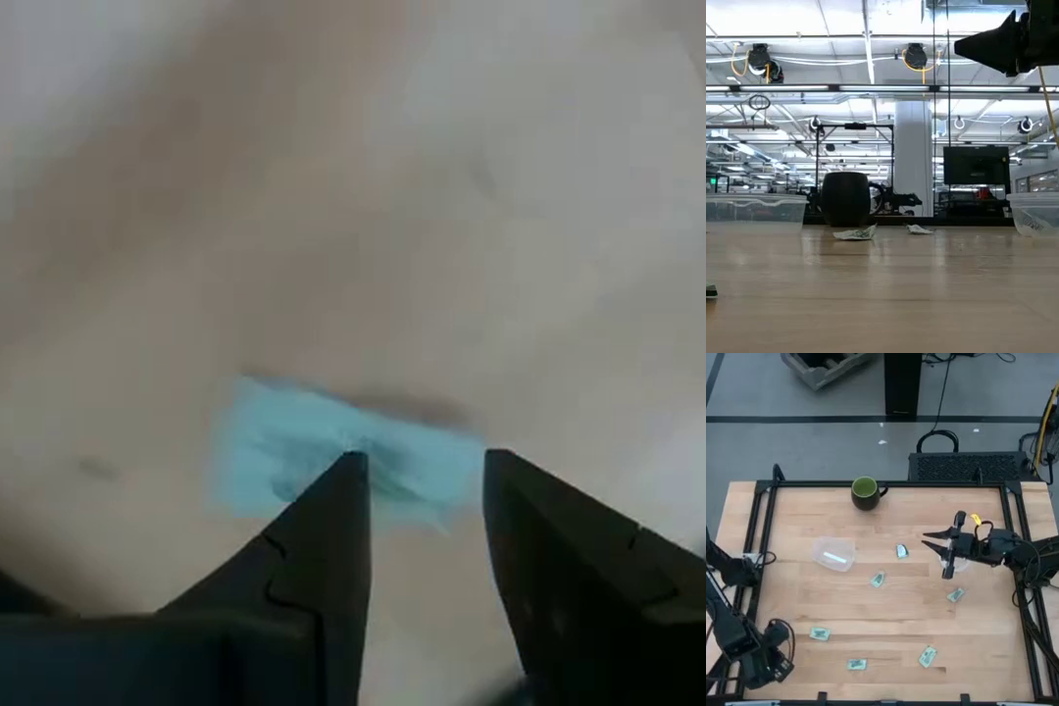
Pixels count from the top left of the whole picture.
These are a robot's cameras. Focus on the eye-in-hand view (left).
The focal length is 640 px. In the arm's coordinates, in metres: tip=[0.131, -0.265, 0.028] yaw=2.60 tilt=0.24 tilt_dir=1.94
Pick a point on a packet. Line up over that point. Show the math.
Packet: pixel (318, 448)
Where the gripper would land: (373, 355)
Offset right in the image ~ -0.014 m
Offset up in the image ~ -0.024 m
Image right, in the arm's axes = (cos(yaw), sin(yaw)) = (cos(2.60), sin(2.60)) = (-0.857, 0.516)
Image up, in the arm's axes = (-sin(yaw), cos(yaw)) = (-0.516, -0.857)
Move = offset right * image right + offset up * image up = -0.014 * (-0.857, 0.516) + (-0.024) * (-0.516, -0.857) = (0.024, 0.013) m
Target = tip + move = (0.131, -0.265) + (0.024, 0.013) = (0.155, -0.252) m
Distance to move = sqrt(0.024**2 + 0.013**2) = 0.027 m
Already lined up (within 0.02 m)? 0.027 >= 0.02, so no
